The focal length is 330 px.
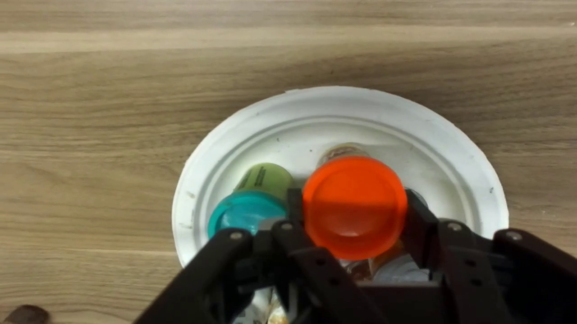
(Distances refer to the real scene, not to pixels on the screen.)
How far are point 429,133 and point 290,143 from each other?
8.2cm

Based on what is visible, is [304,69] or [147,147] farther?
[147,147]

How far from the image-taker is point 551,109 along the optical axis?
189 mm

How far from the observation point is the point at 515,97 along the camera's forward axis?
18.9cm

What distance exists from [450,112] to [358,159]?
7.8 cm

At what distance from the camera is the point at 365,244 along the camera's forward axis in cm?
16.1

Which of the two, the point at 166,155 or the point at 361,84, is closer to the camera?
the point at 361,84

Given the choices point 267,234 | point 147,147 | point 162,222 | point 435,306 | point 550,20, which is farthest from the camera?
point 162,222

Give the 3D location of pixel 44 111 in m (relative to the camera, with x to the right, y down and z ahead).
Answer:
(-0.162, -0.035, 0.218)

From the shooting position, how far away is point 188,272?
0.321 ft

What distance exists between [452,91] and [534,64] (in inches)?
1.68

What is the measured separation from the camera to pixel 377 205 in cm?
15.9

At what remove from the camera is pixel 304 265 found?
0.094 m

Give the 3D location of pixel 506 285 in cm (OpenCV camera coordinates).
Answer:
(7.5, 4.2, 11.5)

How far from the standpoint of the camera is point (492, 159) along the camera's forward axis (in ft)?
0.674

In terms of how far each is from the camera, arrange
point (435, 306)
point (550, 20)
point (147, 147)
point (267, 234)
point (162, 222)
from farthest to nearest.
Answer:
point (162, 222)
point (147, 147)
point (550, 20)
point (267, 234)
point (435, 306)

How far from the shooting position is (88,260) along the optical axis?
0.897ft

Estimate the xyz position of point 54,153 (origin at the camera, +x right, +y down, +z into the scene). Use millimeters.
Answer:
(-165, -7, 231)

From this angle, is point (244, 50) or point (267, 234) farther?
point (244, 50)

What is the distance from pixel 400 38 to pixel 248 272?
0.479 ft

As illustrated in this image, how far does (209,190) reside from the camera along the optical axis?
0.222 m

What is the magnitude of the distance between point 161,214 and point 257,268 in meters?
0.156

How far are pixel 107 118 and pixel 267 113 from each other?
111 millimetres
